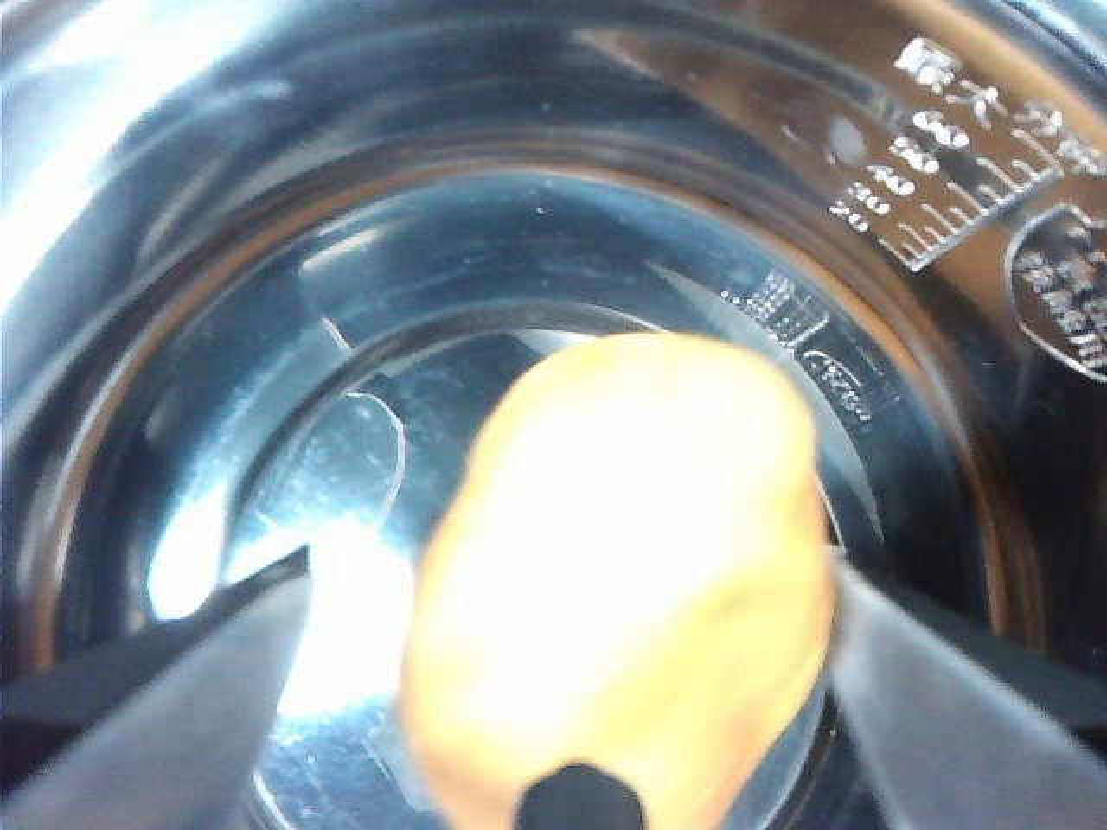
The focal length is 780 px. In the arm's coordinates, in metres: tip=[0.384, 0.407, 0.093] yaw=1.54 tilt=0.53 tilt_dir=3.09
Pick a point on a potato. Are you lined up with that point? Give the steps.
Potato: at (623, 580)
Where the gripper would land: (566, 563)
Offset right in the image: about 0.007 m
Offset up in the image: about -0.001 m
Image right, in the arm's axes = (cos(yaw), sin(yaw)) = (cos(1.54), sin(1.54)) = (0.031, 1.000)
Image up, in the arm's axes = (-sin(yaw), cos(yaw)) = (-1.000, 0.031)
Move = offset right * image right + offset up * image up = 0.007 * (0.031, 1.000) + (-0.001) * (-1.000, 0.031) = (0.001, 0.007) m
New position = tip + move = (0.384, 0.407) + (0.001, 0.007) = (0.385, 0.414) m
Distance to move = sqrt(0.001^2 + 0.007^2) = 0.007 m
Lined up (within 0.02 m)? 0.007 < 0.02, so yes
